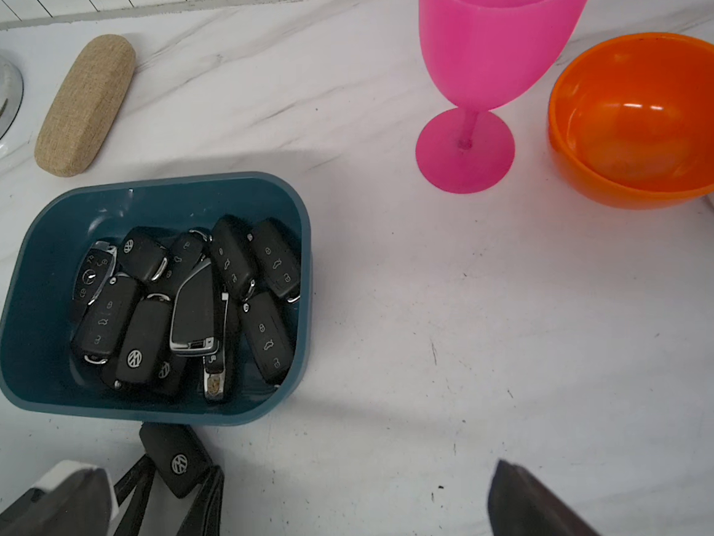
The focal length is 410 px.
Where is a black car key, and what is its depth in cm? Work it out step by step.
Position in the image: (272, 250)
Edges: (261, 221), (294, 300)
Size in the image = √((294 − 261)² + (300 − 221)²) = 86 px
True size ≈ 6.6 cm
Depth = focal length × true size / size in the image = 410 × 6.6 / 86 = 31.5 cm
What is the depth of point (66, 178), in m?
0.447
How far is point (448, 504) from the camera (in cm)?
26.6
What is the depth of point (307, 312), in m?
0.267
